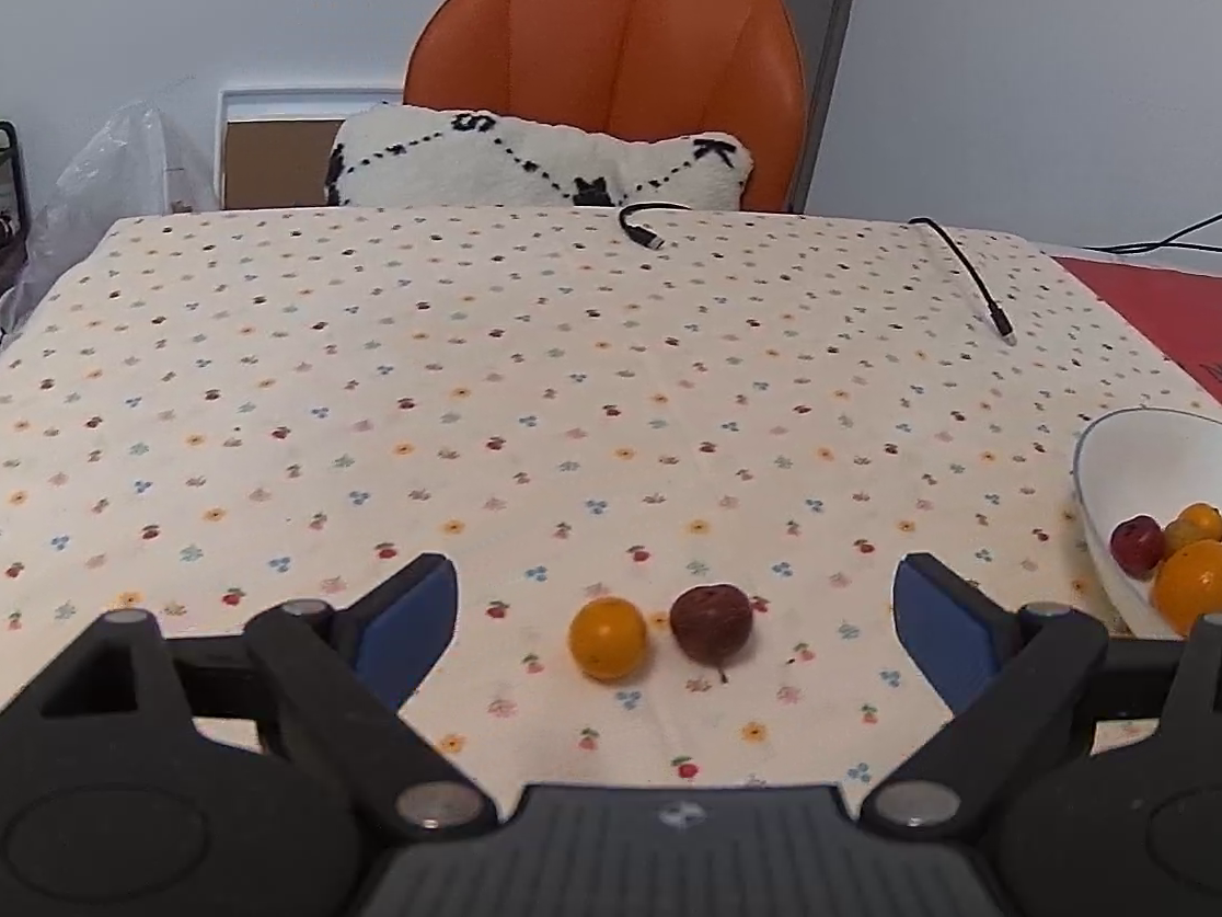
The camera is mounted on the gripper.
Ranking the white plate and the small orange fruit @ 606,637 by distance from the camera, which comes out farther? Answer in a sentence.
For the white plate versus the small orange fruit @ 606,637, the deeper object is the white plate.
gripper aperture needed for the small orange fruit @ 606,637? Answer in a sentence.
The true width of the small orange fruit @ 606,637 is 0.9 inches.
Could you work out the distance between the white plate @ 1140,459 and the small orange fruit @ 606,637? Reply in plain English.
Straight-line distance, the white plate @ 1140,459 to the small orange fruit @ 606,637: 10.7 inches.
